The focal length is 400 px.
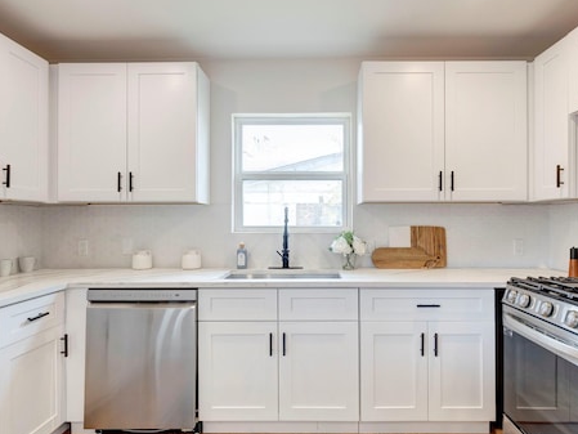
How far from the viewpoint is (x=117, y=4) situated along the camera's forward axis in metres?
2.32

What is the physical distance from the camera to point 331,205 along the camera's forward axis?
307cm

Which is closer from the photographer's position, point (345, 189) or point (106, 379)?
point (106, 379)

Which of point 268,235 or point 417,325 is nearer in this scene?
point 417,325

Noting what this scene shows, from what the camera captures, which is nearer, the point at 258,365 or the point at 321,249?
the point at 258,365

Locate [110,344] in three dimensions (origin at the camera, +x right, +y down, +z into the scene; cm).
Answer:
(-102, 73, 230)

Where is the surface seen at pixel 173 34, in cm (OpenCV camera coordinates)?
(-75, -119, 264)

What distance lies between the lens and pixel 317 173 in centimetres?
308

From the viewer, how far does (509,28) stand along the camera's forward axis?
2500mm

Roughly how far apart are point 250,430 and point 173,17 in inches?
98.6

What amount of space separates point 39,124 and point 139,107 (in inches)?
24.7

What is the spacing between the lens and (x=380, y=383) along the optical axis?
2.26m

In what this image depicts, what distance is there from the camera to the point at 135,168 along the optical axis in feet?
8.84

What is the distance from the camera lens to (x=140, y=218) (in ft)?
9.97

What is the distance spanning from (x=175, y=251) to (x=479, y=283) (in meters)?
2.10

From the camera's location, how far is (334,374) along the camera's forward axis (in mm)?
2277

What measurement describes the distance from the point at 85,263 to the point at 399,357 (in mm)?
2356

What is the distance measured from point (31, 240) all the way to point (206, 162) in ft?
4.59

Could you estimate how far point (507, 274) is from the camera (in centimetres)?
252

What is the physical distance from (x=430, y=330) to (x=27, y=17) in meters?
3.03

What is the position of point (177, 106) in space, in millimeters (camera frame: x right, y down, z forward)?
(-738, -734, 2685)
